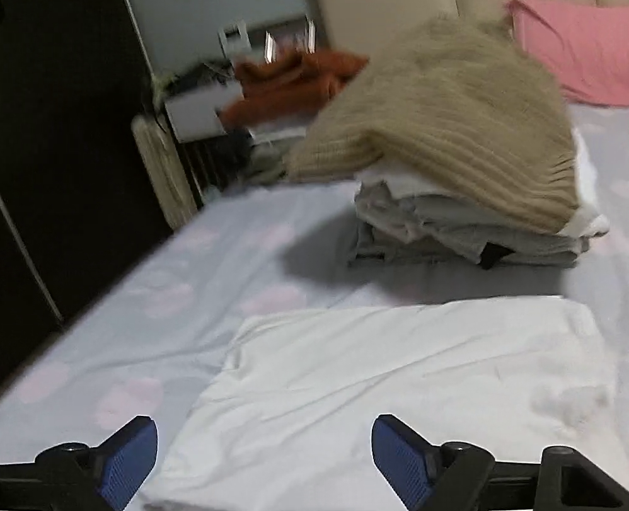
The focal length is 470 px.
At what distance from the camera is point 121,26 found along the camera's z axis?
4.916 feet

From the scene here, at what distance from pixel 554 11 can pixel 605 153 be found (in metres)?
0.624

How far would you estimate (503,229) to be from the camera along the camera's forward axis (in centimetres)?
43.1

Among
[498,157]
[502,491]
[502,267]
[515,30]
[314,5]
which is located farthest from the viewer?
[314,5]

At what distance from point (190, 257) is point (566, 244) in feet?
1.543

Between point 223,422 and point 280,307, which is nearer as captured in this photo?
point 223,422

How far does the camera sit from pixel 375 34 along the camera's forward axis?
53.60 inches

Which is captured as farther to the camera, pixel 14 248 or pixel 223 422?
pixel 14 248

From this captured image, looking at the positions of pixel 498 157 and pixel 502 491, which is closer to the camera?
pixel 502 491

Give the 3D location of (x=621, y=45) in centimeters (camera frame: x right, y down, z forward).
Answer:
(79.7, -56.6, 93.2)

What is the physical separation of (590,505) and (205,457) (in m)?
0.252

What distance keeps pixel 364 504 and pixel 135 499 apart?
0.164 m

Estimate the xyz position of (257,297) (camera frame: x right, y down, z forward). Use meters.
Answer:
(-0.061, 0.045, 0.500)

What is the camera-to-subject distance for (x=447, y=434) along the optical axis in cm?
25.4

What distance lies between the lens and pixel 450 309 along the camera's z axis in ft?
1.219

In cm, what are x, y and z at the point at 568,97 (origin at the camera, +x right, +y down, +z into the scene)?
(62.0, -40.0, 98.3)

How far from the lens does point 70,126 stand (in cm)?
133.9

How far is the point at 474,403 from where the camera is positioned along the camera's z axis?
274 millimetres

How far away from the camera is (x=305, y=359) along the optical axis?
35.4 cm

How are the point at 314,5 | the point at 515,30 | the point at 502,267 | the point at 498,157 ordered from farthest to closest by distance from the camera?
the point at 314,5 > the point at 515,30 > the point at 502,267 > the point at 498,157

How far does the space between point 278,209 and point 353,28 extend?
0.949m

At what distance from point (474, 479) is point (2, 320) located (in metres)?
1.414

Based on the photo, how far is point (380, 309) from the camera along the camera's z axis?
0.393 meters
